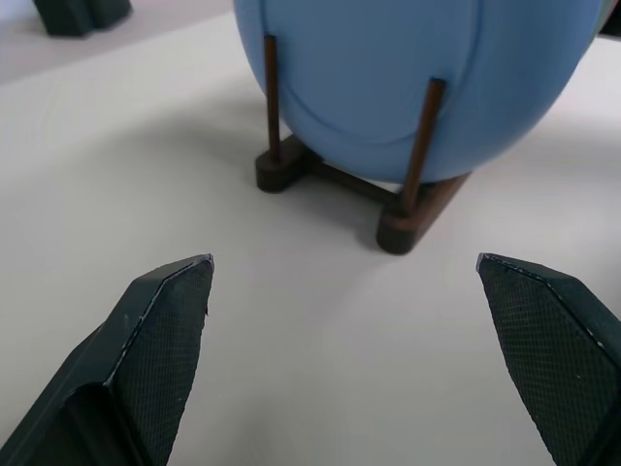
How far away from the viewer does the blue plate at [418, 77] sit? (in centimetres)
16.9 cm

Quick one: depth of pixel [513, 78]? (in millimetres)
154 mm

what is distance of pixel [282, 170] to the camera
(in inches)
9.7 in

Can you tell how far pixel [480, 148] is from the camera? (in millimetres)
183 mm

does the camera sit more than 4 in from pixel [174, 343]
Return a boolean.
false

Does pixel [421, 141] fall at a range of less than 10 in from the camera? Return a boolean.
true

